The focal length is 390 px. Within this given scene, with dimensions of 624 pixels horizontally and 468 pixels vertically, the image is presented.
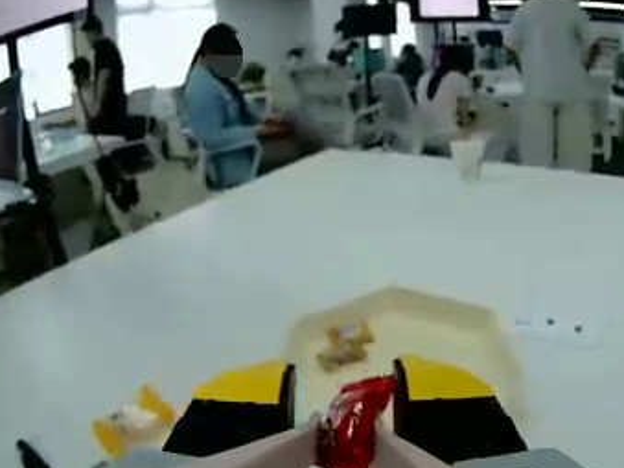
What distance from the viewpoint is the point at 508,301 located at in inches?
15.82

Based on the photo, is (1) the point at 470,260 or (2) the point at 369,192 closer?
(1) the point at 470,260

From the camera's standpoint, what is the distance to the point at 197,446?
0.227 feet

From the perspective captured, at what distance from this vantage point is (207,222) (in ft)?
2.35

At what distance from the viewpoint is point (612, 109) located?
1.91 meters

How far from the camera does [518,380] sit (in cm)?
25.9

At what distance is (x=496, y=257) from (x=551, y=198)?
272 millimetres

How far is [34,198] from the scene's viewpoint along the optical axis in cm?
63.8

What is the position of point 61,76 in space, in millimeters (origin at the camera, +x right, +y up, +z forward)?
(-2931, 1665, 3537)

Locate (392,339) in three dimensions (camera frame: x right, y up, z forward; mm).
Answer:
(78, -106, 371)

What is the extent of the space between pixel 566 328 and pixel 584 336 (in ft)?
0.08

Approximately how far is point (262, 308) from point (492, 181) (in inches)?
22.54

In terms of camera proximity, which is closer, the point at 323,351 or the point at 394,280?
the point at 323,351

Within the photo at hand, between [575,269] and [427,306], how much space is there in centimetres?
22.6

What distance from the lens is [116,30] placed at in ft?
12.87

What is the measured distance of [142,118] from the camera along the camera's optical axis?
2274 mm

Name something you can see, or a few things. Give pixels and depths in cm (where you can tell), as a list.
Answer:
- beige container (440, 323): 37.3 cm
- shiny red wrapper (354, 424)

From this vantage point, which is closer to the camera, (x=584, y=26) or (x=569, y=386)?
(x=569, y=386)
